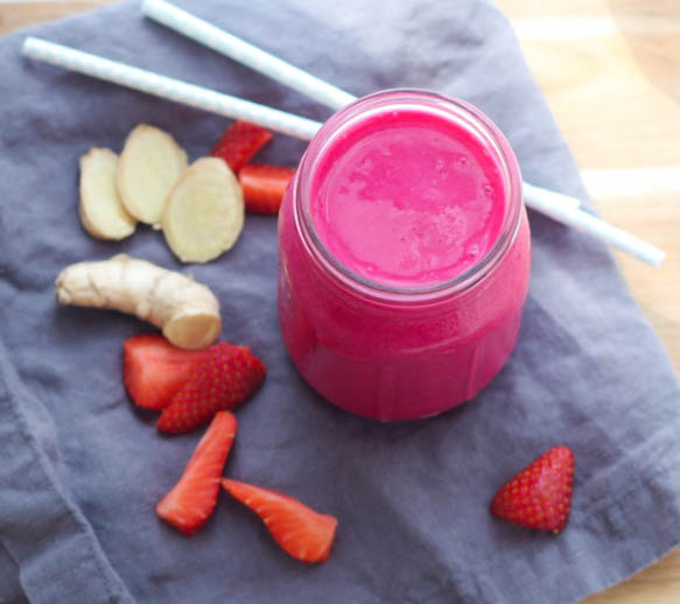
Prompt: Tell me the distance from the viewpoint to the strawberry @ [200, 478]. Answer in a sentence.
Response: The depth at the strawberry @ [200, 478] is 56.6 centimetres.

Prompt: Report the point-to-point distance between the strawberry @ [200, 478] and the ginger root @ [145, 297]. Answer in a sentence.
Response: The distance separating the strawberry @ [200, 478] and the ginger root @ [145, 297] is roughly 6.6 centimetres.

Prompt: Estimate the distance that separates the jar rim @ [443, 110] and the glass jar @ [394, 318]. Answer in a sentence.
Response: The real-world distance between the jar rim @ [443, 110] and the glass jar @ [394, 318] is approximately 6.9 centimetres.

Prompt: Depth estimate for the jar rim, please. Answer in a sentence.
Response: From where the picture was taken, the jar rim is about 52.2 centimetres away.

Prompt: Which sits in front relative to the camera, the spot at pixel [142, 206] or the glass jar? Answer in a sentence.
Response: In the depth comparison of the spot at pixel [142, 206] and the glass jar, the closer one is the glass jar.

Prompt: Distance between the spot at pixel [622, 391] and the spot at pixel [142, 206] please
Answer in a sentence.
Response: The spot at pixel [622, 391] and the spot at pixel [142, 206] are 18.2 centimetres apart.

